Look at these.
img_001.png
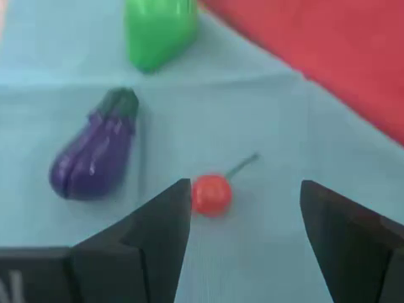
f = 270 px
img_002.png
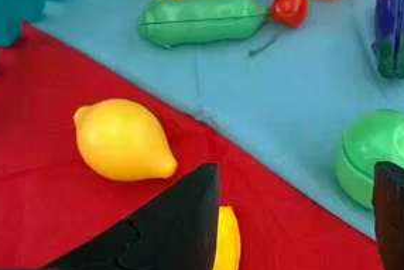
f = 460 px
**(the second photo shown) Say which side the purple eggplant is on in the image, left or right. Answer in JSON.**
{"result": "right"}

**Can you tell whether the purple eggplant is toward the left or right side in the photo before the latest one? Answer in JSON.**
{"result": "left"}

